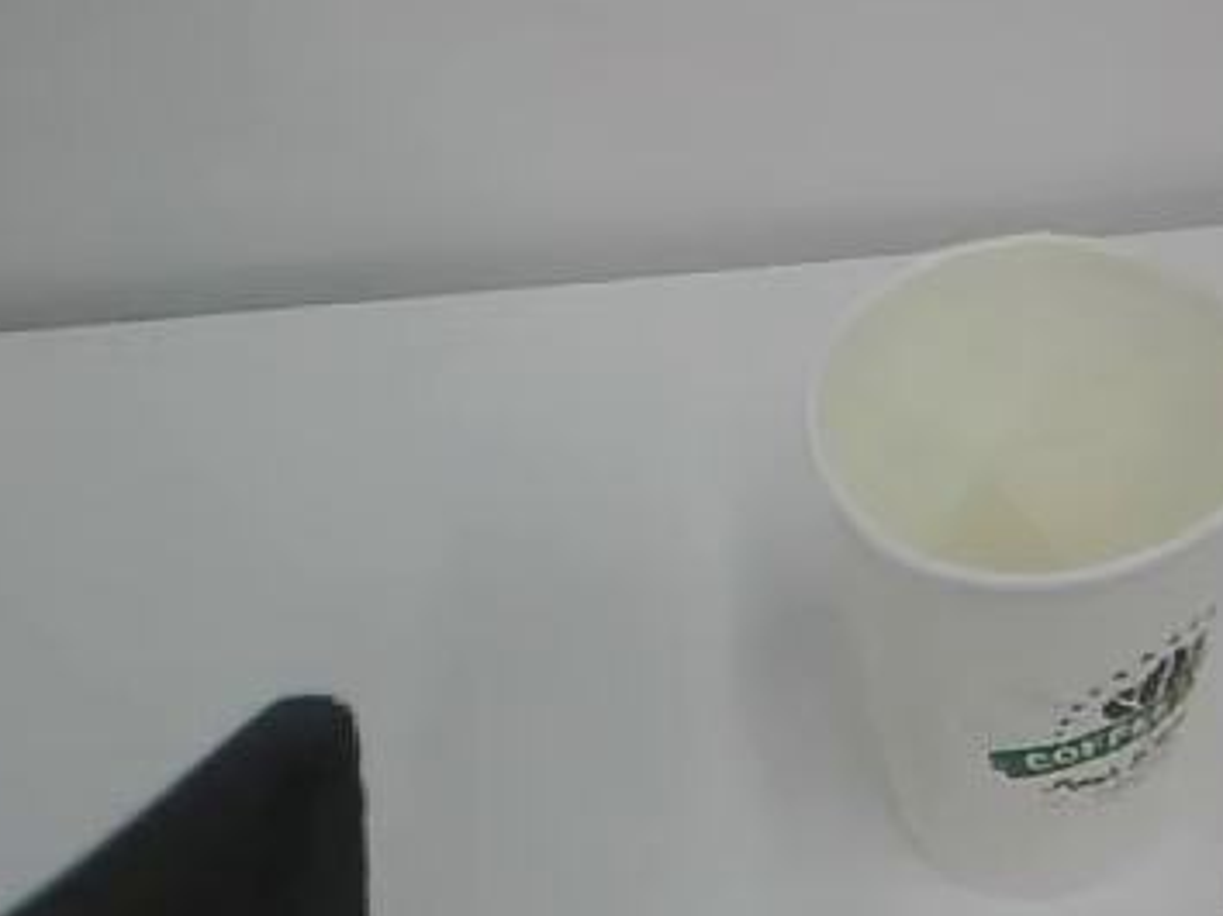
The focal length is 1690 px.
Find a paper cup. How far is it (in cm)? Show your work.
Position in the image: (1045, 419)
Edge pixels: (919, 844), (1097, 244)
Size in pixels = sqrt((1097 - 919)**2 + (844 - 244)**2) = 626 px
Physical size ~ 12.8 cm
Depth = focal length * physical size / size in pixels = 1690 * 12.8 / 626 = 34.6 cm
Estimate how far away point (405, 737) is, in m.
0.391
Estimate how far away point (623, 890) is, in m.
0.358
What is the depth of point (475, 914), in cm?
35.6
